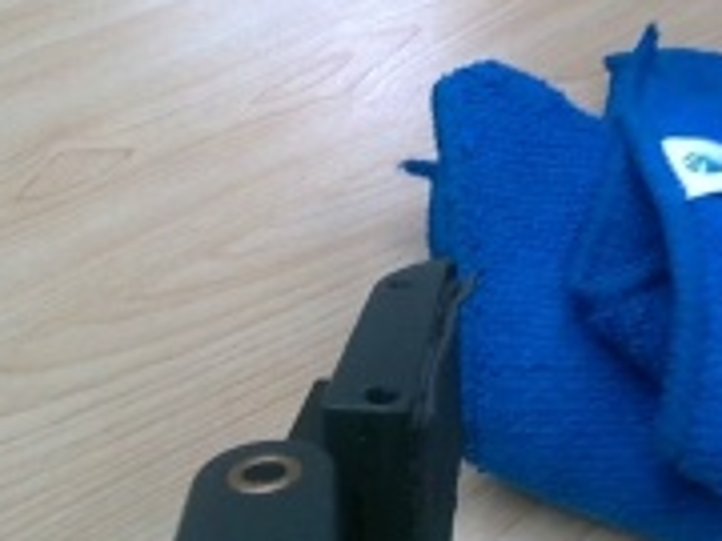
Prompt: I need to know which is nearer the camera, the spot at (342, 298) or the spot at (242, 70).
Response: the spot at (342, 298)

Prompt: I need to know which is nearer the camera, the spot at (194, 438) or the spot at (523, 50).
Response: the spot at (194, 438)

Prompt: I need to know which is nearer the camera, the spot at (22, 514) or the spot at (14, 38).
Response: the spot at (22, 514)

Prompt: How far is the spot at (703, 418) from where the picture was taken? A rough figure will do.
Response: 139 millimeters

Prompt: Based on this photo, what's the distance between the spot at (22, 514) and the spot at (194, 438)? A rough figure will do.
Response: 35 millimeters

